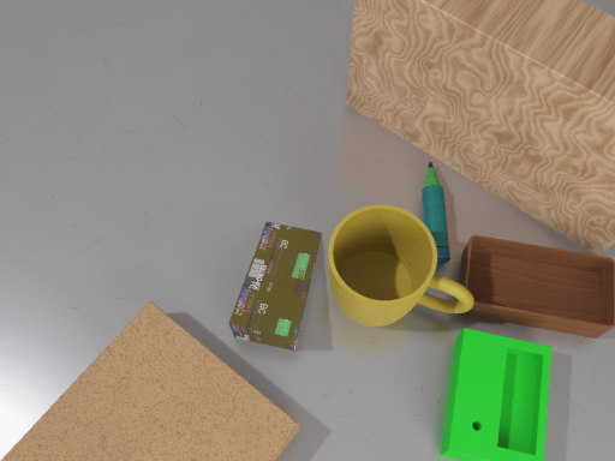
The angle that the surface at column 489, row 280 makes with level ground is 0°.
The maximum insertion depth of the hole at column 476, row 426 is 12 mm.
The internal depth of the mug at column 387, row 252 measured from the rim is 68 mm.
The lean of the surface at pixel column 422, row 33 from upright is 0°.
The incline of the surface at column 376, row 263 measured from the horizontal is 0°.
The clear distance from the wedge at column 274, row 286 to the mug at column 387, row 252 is 15 mm.
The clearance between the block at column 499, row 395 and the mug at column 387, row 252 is 11 mm.
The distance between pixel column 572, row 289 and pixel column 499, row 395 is 120 mm.
